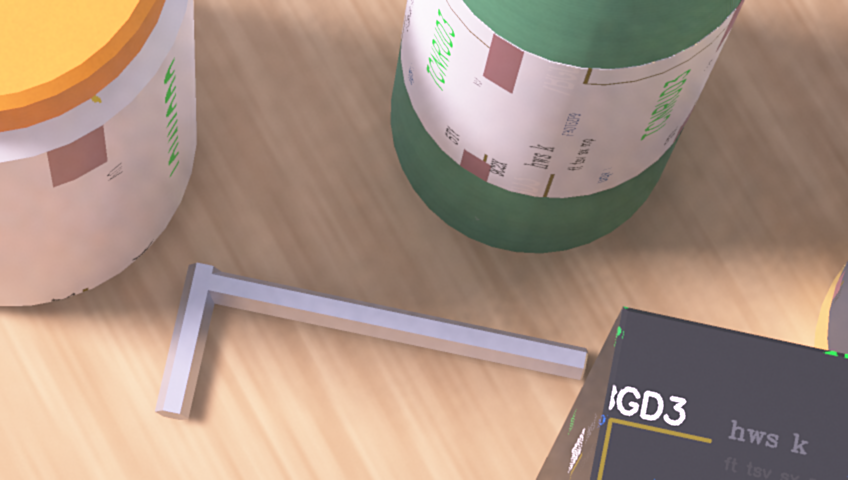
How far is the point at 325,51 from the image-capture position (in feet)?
2.059

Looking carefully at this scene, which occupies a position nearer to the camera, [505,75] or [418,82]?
[505,75]

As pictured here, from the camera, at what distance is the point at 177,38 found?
521mm

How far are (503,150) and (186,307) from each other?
0.274 feet

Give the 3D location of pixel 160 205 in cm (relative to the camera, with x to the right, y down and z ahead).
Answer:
(-5.3, -0.7, 59.0)

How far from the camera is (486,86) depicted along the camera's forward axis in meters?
0.533

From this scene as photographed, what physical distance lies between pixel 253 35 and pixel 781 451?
23.0cm

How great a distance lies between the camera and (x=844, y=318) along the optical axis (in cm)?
58.5

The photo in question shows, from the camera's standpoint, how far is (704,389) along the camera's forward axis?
1.410 ft

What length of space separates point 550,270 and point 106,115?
0.443 ft

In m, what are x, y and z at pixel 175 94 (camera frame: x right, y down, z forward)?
(-0.046, -0.027, 0.544)

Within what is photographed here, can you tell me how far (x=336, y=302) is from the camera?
1.988 feet

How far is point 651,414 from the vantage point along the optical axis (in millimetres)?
428

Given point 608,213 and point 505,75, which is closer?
point 505,75

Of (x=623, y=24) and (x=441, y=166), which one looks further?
(x=441, y=166)

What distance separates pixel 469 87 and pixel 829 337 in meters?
0.106

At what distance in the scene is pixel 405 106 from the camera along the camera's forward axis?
1.944ft
